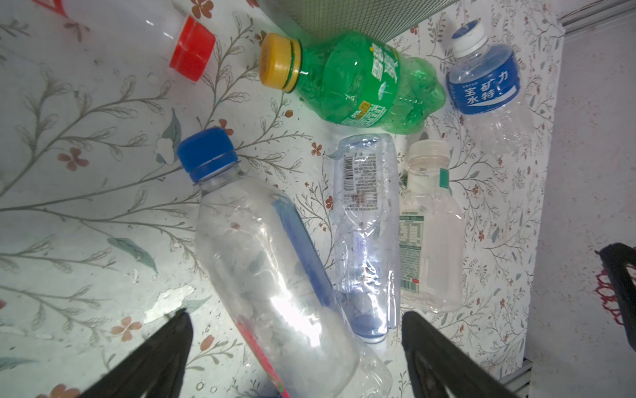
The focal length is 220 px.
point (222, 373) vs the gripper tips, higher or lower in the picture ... Lower.
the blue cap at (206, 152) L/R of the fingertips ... Left.
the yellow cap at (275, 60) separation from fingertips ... 14 centimeters.
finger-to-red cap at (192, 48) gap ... 15 centimeters.
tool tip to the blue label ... 31 centimeters.
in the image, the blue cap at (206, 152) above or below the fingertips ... Above.
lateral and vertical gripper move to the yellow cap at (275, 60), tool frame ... Left: 2 centimeters, up: 10 centimeters.
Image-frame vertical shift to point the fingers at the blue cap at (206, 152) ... Up.
